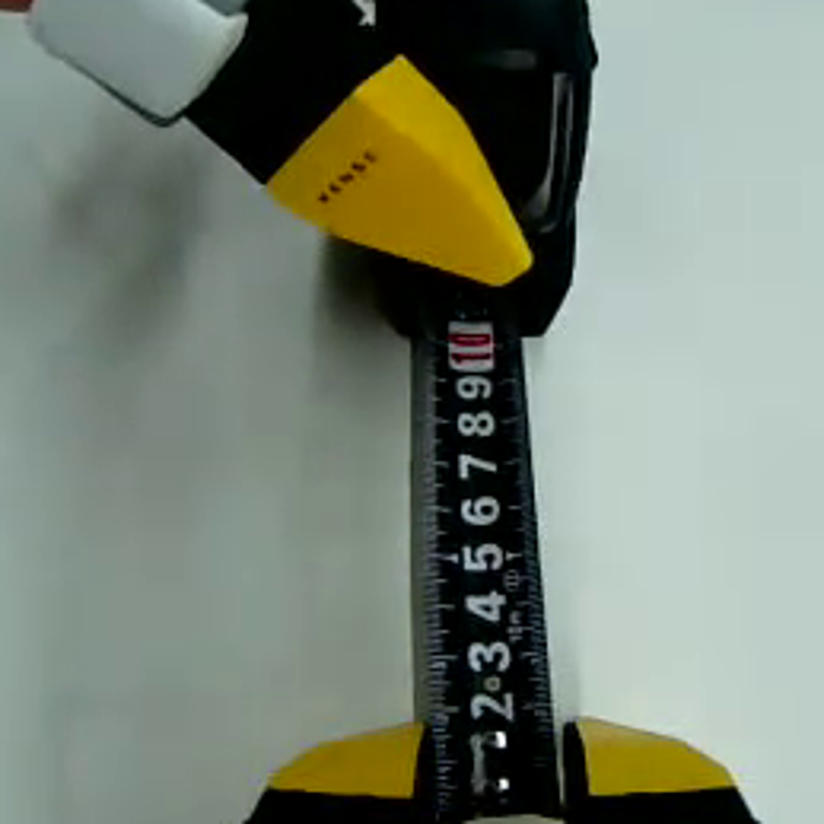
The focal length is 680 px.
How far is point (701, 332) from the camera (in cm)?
17.5
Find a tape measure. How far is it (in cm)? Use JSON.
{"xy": [491, 726], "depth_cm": 10.8}
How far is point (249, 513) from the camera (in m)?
0.145
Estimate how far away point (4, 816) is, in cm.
10.4
